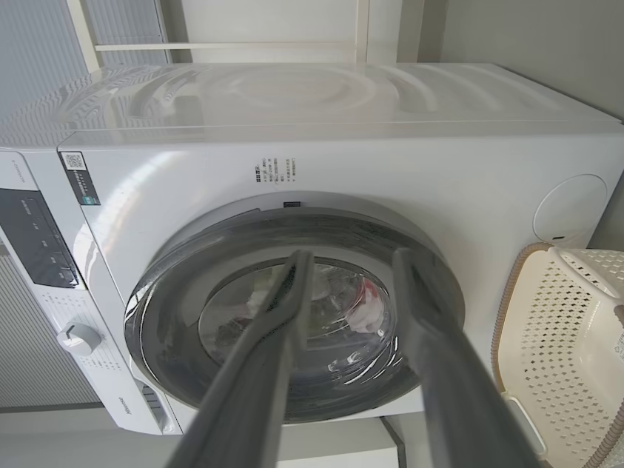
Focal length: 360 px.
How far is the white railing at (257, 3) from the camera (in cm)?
96.2
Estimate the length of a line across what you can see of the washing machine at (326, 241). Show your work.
True span ≈ 76.2 cm
Endpoints: (12, 256), (593, 229)
Span in pixels = √((593 − 12)² + (256 − 229)²) = 582 px
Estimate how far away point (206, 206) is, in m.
0.417
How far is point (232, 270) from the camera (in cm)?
42.7
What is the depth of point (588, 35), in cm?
52.9
